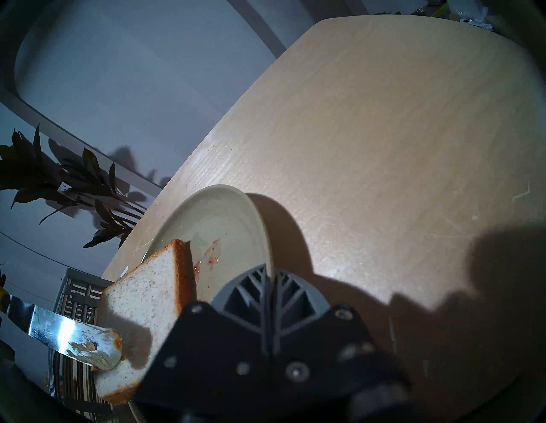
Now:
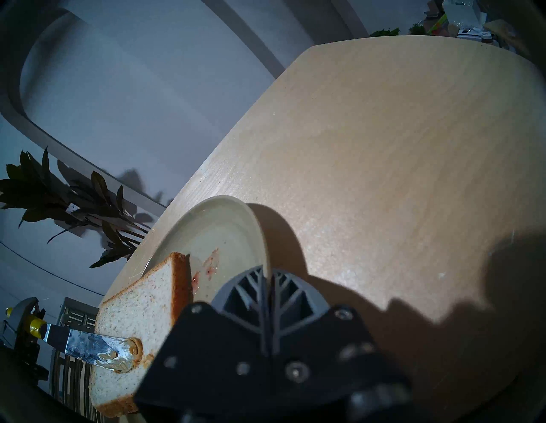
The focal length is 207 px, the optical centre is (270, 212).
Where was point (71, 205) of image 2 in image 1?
[62, 184]
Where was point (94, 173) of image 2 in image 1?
[85, 151]
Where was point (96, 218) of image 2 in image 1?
[88, 197]
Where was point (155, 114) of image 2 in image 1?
[148, 89]
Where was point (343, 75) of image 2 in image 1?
[361, 46]
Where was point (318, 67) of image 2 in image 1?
[334, 39]
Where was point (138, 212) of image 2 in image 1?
[131, 190]
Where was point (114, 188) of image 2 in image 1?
[106, 166]
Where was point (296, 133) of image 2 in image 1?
[316, 99]
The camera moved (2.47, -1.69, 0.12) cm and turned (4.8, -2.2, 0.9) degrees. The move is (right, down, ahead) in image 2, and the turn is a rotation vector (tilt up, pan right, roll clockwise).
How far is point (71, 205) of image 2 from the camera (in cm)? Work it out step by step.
Match in image 1: (62, 184)
Lens distortion: too large to triangulate
Depth ≈ 111.8 cm
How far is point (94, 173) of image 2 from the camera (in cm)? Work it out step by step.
Match in image 1: (85, 151)
Lens distortion: too large to triangulate
Depth ≈ 114.2 cm
